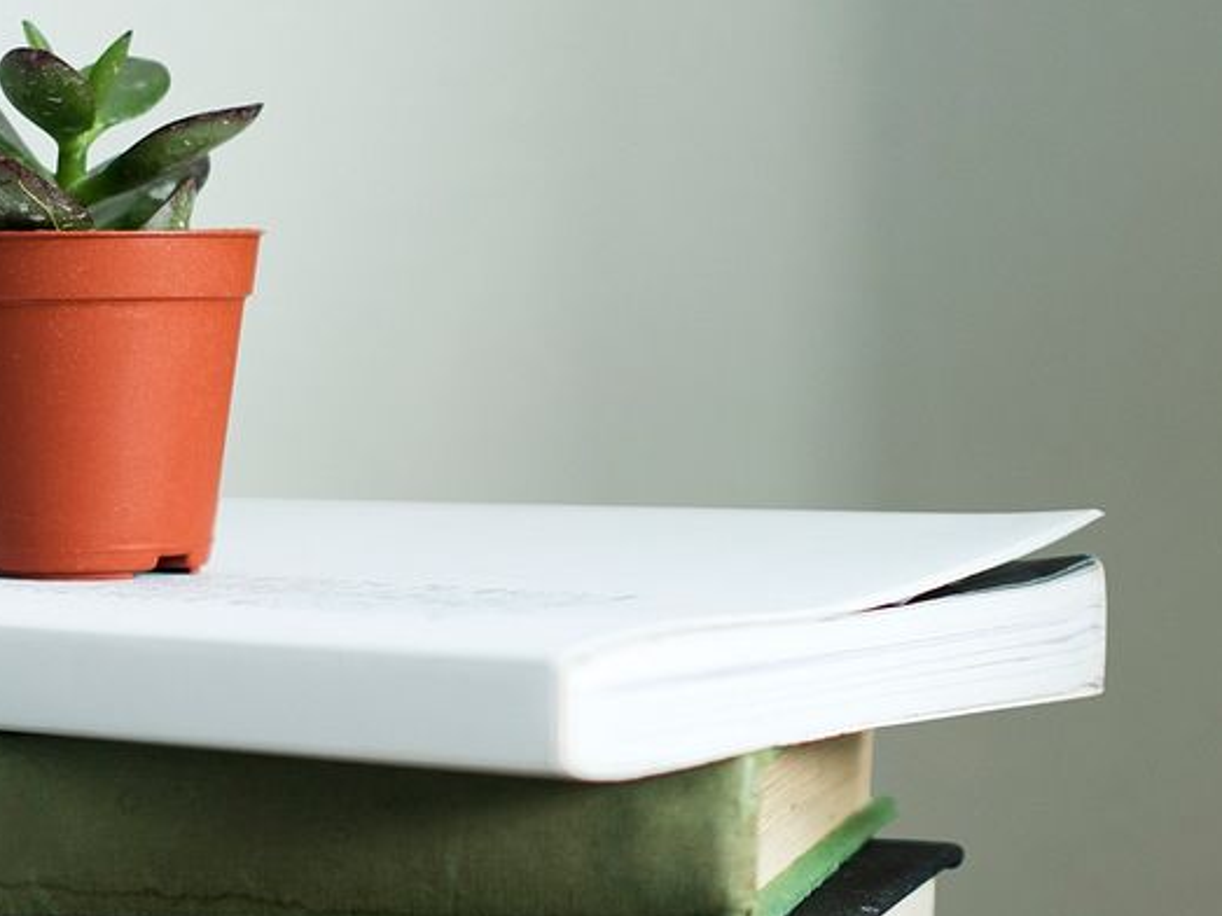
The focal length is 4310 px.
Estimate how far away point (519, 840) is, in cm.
54.6
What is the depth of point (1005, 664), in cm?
57.8
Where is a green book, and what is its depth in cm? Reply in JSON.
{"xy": [85, 826], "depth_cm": 56.0}
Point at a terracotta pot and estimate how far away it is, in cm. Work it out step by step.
Location: (85, 391)
Endpoints: (80, 573), (89, 237)
Span in the image = sqrt((89 - 80)**2 + (573 - 237)**2) = 336 px
Actual span ~ 4.7 cm
Depth = focal length * actual span / span in the image = 4310 * 4.7 / 336 = 60.3 cm
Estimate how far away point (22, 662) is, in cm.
55.1
